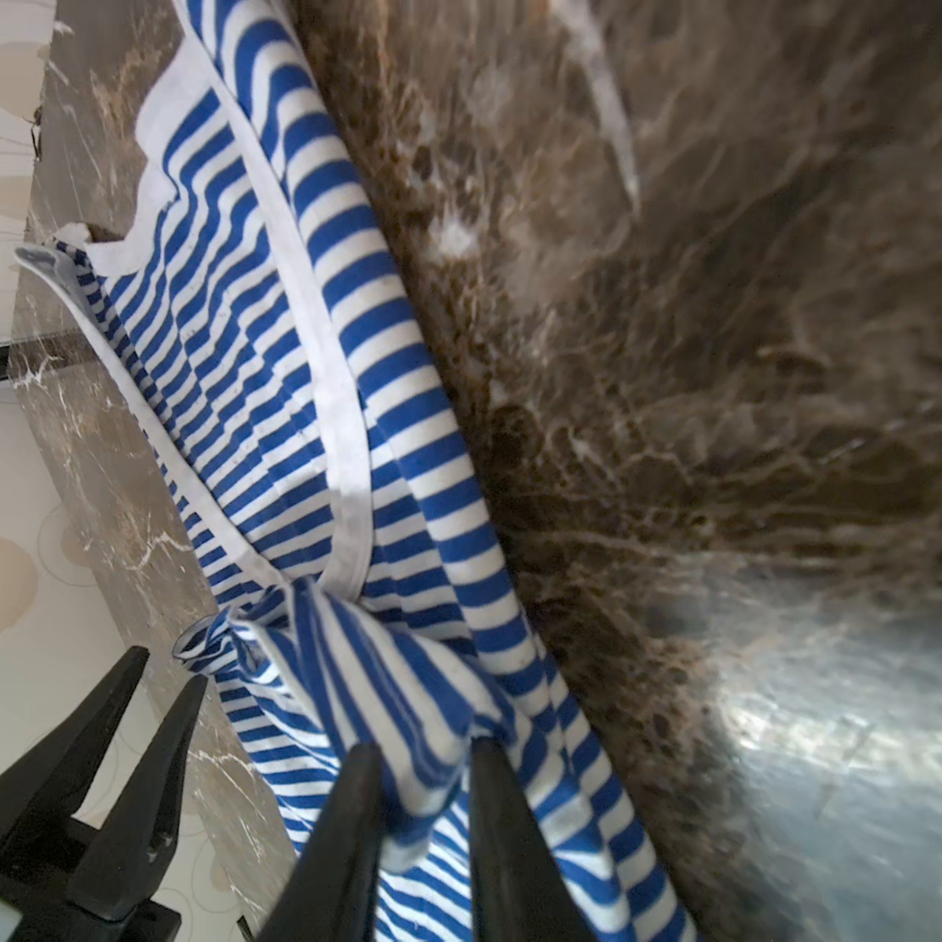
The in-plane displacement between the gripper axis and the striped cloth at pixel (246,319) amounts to 0.055 m left and 0.054 m up.
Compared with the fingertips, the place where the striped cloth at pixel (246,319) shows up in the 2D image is higher.
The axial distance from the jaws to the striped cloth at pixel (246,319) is 0.099 m.
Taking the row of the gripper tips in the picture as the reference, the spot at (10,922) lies below it.
